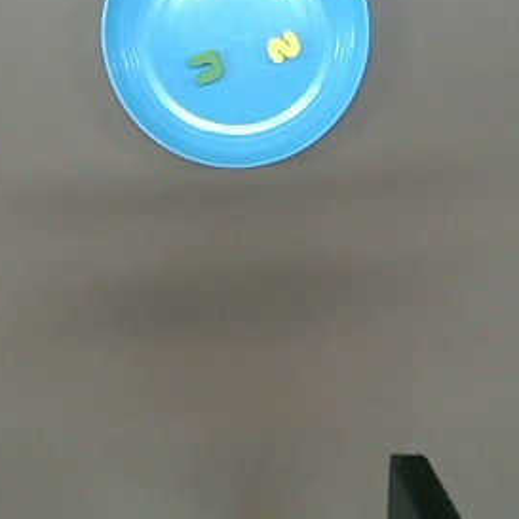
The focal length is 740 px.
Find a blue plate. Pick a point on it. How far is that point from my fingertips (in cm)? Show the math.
Where the fingertips would meet: at (174, 471), depth ≈ 16.4 cm
Blue plate: at (234, 23), depth ≈ 55.9 cm
Ahead = object depth − fingertip depth = 55.9 − 16.4 = 39.5 cm
Right of the fingertips ≈ 2.1 cm
Down from the fingertips ≈ -19.0 cm
Straight-line distance = √(ahead² + right² + down²) = √(39.5² + 2.1² + (-19.0)²) = 43.9 cm
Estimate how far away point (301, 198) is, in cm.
59.1
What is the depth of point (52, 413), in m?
0.637
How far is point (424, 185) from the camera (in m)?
0.586
